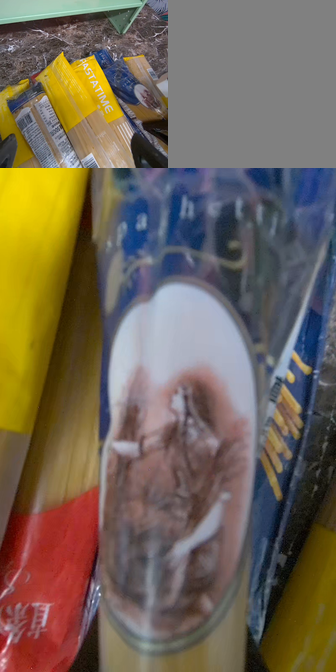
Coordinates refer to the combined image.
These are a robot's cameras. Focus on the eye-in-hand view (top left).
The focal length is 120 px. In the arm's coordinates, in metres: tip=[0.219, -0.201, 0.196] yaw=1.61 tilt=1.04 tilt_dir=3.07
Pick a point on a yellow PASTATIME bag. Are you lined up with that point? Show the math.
Yellow PASTATIME bag: pixel (97, 91)
Spot straight below the gripper: (58, 146)
Error right in the picture ≈ 0.079 m
Error up in the picture ≈ 0.095 m
Picture right, in the arm's axes = (cos(yaw), sin(yaw)) = (cos(1.61), sin(1.61)) = (-0.039, 0.999)
Picture up, in the arm's axes = (-sin(yaw), cos(yaw)) = (-0.999, -0.039)
Move = error right · picture right + error up · picture up = 0.079 · (-0.039, 0.999) + 0.095 · (-0.999, -0.039) = (-0.098, 0.075) m
Target = tip + move = (0.219, -0.201) + (-0.098, 0.075) = (0.121, -0.126) m
Length of the move = √((-0.098)² + 0.075²) = 0.123 m
Lined up (within 0.02 m)? 0.123 ≥ 0.02, so no
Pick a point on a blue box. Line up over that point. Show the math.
Blue box: pixel (103, 59)
Spot straight below the gripper: (58, 146)
Error right in the picture ≈ 0.123 m
Error up in the picture ≈ 0.206 m
Picture right, in the arm's axes = (cos(yaw), sin(yaw)) = (cos(1.61), sin(1.61)) = (-0.039, 0.999)
Picture up, in the arm's axes = (-sin(yaw), cos(yaw)) = (-0.999, -0.039)
Move = error right · picture right + error up · picture up = 0.123 · (-0.039, 0.999) + 0.206 · (-0.999, -0.039) = (-0.211, 0.115) m
Target = tip + move = (0.219, -0.201) + (-0.211, 0.115) = (0.008, -0.086) m
Length of the move = √((-0.211)² + 0.115²) = 0.240 m
Lined up to begin with (within 0.02 m)? 0.240 ≥ 0.02, so no
